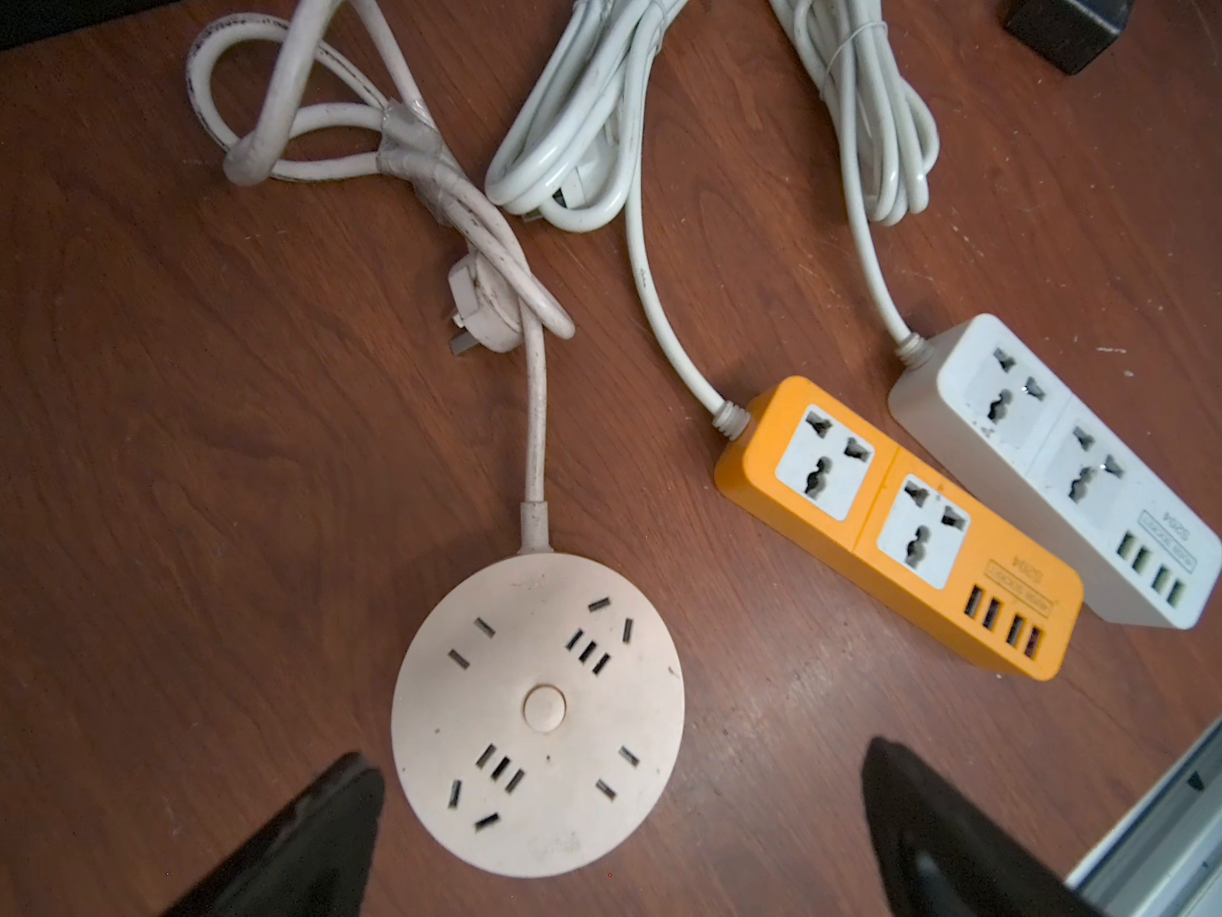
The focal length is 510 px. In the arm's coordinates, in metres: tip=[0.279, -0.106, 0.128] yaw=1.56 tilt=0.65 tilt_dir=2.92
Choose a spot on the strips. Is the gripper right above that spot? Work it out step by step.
Strips: pixel (897, 524)
Going straight down, the gripper lands at: (591, 663)
Offset right in the picture ≈ 0.123 m
Offset up in the picture ≈ 0.046 m
Picture right, in the arm's axes = (cos(yaw), sin(yaw)) = (cos(1.56), sin(1.56)) = (0.011, 1.000)
Picture up, in the arm's axes = (-sin(yaw), cos(yaw)) = (-1.000, 0.011)
Move = offset right × picture right + offset up × picture up = 0.123 × (0.011, 1.000) + 0.046 × (-1.000, 0.011) = (-0.045, 0.124) m
Target = tip + move = (0.279, -0.106) + (-0.045, 0.124) = (0.234, 0.018) m
Distance to move = √((-0.045)² + 0.124²) = 0.132 m
Lined up (within 0.02 m)? 0.132 ≥ 0.02, so no
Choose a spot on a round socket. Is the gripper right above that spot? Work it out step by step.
Round socket: pixel (537, 715)
Going straight down, the gripper lands at: (591, 663)
Offset right in the picture ≈ -0.019 m
Offset up in the picture ≈ -0.015 m
Picture right, in the arm's axes = (cos(yaw), sin(yaw)) = (cos(1.56), sin(1.56)) = (0.011, 1.000)
Picture up, in the arm's axes = (-sin(yaw), cos(yaw)) = (-1.000, 0.011)
Move = offset right × picture right + offset up × picture up = -0.019 × (0.011, 1.000) + (-0.015) × (-1.000, 0.011) = (0.015, -0.019) m
Target = tip + move = (0.279, -0.106) + (0.015, -0.019) = (0.294, -0.125) m
Distance to move = √(0.015² + (-0.019)²) = 0.024 m
Lined up (within 0.02 m)? 0.024 ≥ 0.02, so no
